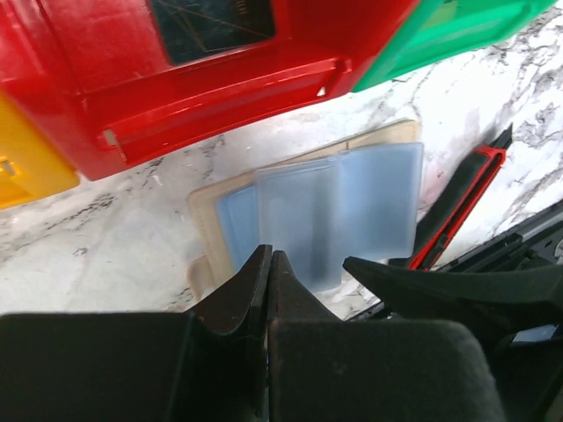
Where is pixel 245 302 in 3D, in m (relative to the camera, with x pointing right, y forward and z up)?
(-0.009, 0.086, -0.022)

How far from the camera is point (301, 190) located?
8.01 inches

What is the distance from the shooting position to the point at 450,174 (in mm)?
284

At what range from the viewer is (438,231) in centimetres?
27.9

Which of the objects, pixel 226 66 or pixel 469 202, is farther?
pixel 469 202

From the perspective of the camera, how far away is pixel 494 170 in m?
0.281

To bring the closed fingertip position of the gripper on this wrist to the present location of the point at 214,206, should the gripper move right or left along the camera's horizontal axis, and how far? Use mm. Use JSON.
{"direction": "left", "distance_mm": 32}

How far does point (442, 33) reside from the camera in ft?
0.525

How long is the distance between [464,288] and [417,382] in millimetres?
145

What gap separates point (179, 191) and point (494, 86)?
0.249m

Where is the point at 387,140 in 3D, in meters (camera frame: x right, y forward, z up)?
(0.070, 0.231, 0.050)

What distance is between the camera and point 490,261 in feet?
1.222

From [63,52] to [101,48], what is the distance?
0.044 feet

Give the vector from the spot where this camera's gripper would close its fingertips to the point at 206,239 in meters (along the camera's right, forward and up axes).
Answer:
(-0.038, 0.049, 0.005)

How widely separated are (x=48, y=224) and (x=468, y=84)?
27.8 centimetres

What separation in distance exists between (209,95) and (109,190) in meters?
0.076

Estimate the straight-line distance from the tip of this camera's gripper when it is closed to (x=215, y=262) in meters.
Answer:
0.069

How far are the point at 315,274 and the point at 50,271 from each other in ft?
0.505

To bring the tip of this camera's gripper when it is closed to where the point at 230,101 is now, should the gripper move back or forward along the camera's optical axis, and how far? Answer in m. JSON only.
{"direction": "back", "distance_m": 0.021}

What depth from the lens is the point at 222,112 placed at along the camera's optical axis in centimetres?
13.3

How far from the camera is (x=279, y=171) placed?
0.197m

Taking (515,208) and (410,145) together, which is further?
(515,208)

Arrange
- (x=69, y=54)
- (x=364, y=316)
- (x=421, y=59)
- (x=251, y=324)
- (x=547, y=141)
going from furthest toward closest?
(x=547, y=141) → (x=364, y=316) → (x=421, y=59) → (x=69, y=54) → (x=251, y=324)

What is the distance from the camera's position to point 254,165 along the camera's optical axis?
0.194 meters

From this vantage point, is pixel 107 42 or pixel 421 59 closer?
pixel 107 42

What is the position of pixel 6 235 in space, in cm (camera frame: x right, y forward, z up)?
(-12.2, 14.9, -0.9)

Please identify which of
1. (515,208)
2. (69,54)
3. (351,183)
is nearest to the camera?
(69,54)
